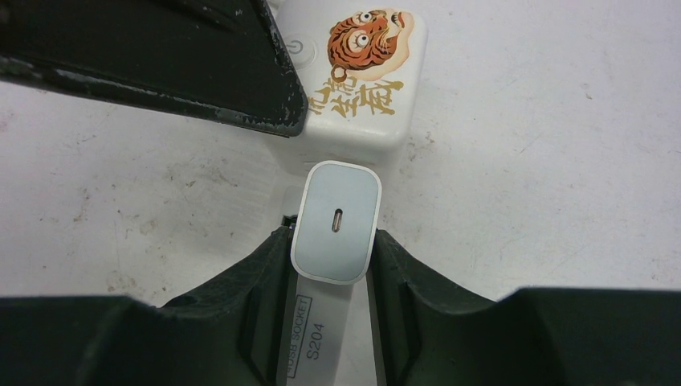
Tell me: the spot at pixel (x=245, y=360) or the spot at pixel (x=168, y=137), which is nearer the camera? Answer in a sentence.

Between the spot at pixel (x=245, y=360) and the spot at pixel (x=168, y=137), the one closer to the camera is the spot at pixel (x=245, y=360).

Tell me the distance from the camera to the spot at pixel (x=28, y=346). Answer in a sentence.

The range from the camera to the spot at pixel (x=28, y=346) is 3.1 cm.

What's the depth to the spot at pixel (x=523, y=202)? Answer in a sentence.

The spot at pixel (x=523, y=202) sits 20.2 cm from the camera.

